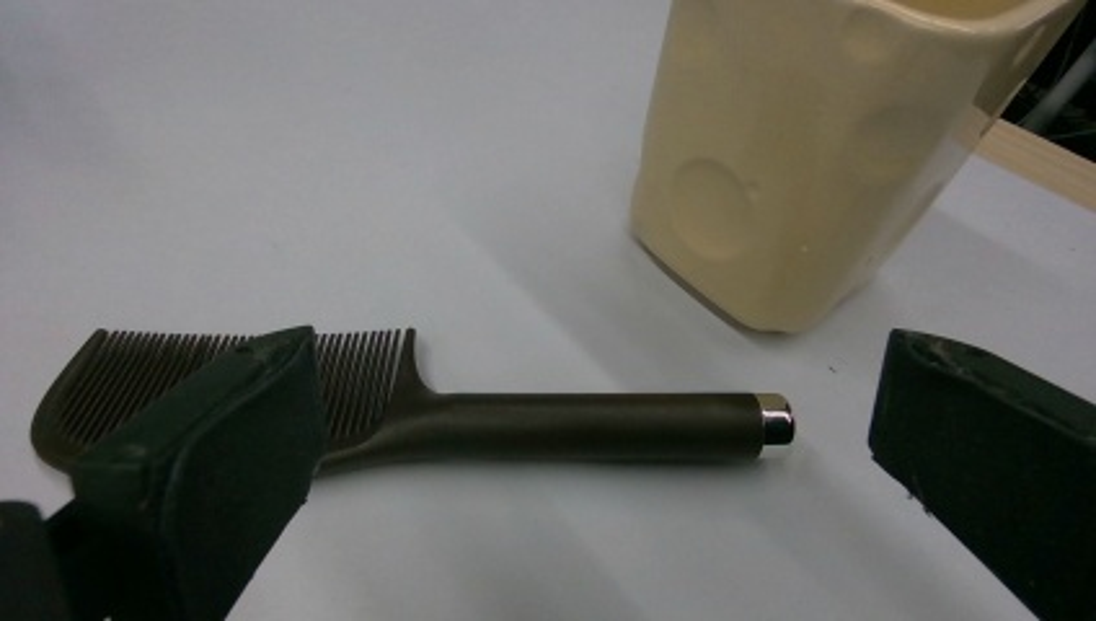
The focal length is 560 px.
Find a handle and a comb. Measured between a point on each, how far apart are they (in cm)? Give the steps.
Handle: at (531, 428), depth: about 15.4 cm
Comb: at (394, 420), depth: about 15.7 cm
Difference in the image plane: about 3.8 cm
Depth difference = 15.7 - 15.4 = 0.3 cm
Distance = sqrt(difference in the image plane^2 + depth difference^2) = sqrt(3.8^2 + 0.3^2) = 3.8 cm
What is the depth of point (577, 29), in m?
0.338
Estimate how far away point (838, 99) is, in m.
0.129
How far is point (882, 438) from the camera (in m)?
0.084
